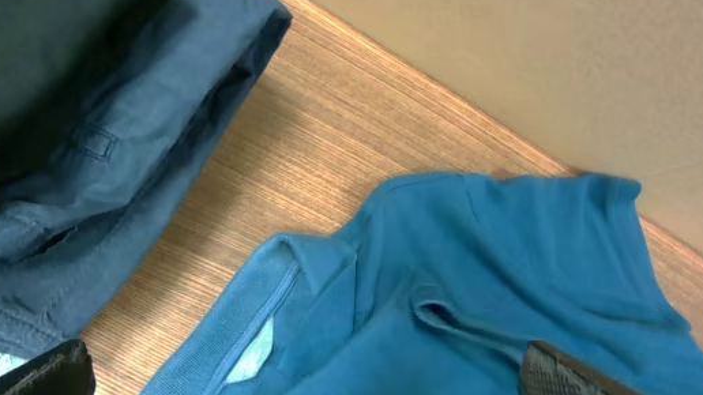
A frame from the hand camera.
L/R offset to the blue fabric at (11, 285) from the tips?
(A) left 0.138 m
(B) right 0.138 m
(A)
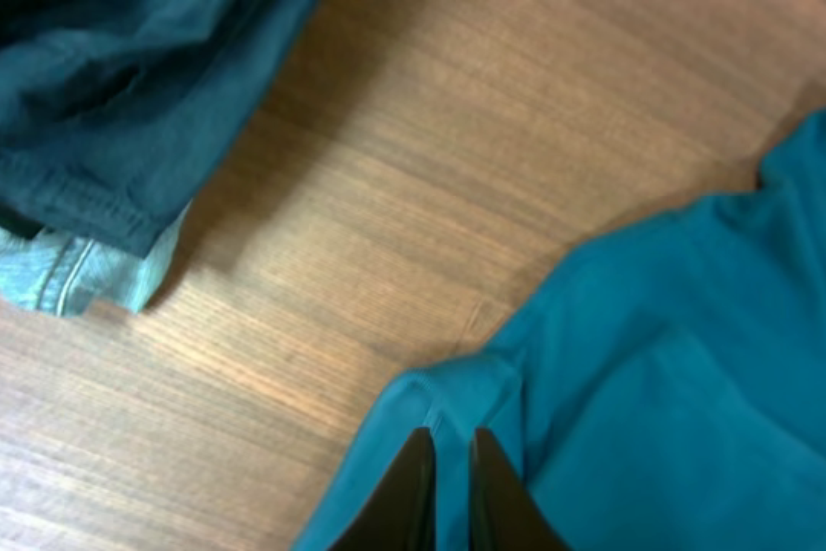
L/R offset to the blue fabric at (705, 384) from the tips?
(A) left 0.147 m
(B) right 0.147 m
(B)
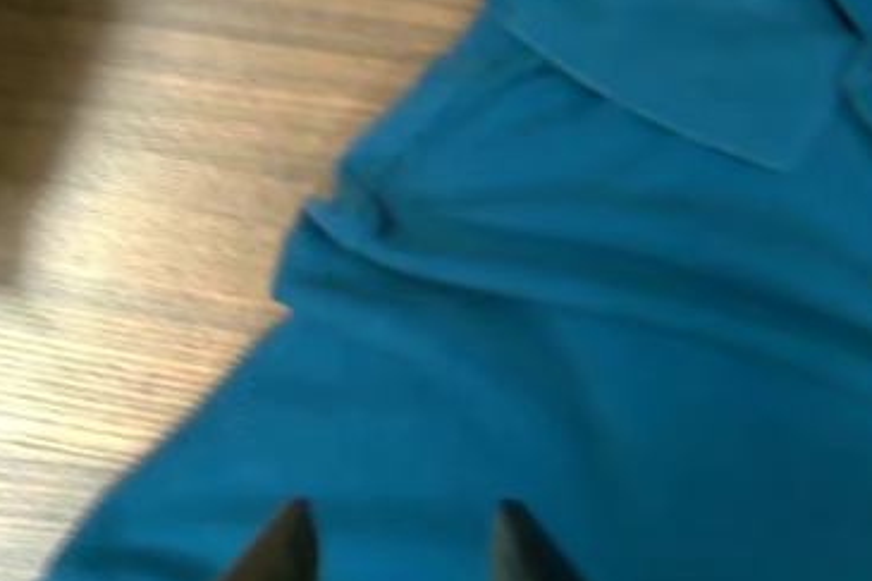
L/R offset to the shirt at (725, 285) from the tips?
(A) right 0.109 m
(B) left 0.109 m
(A)
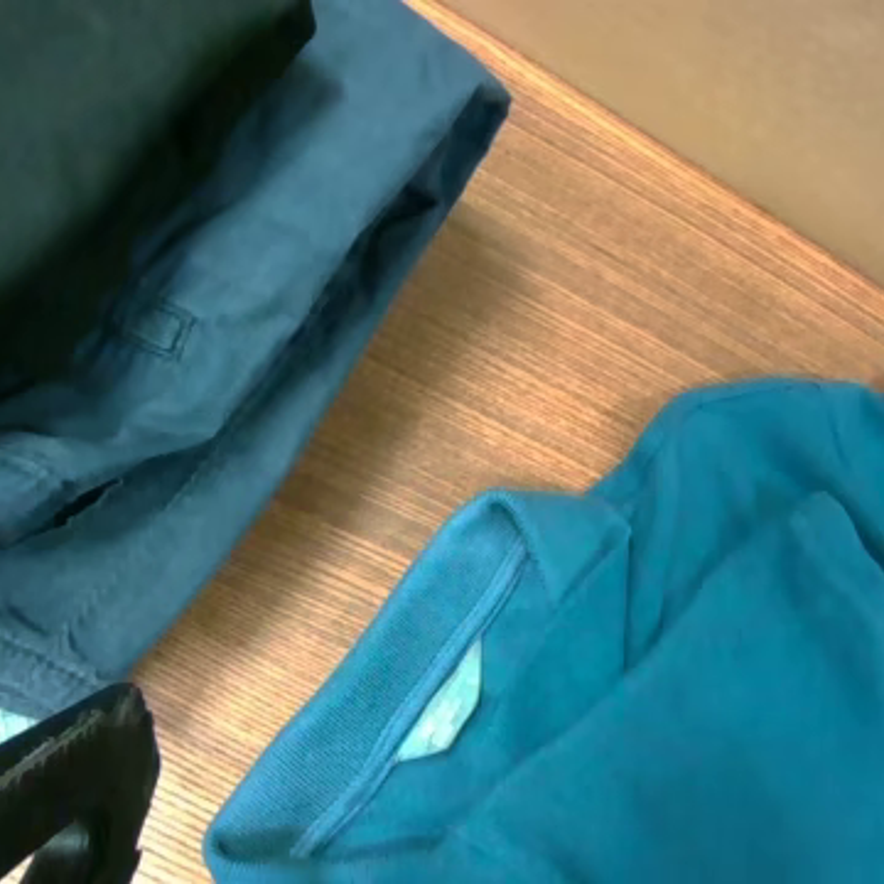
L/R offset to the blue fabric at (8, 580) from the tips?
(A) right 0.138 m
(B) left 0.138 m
(B)
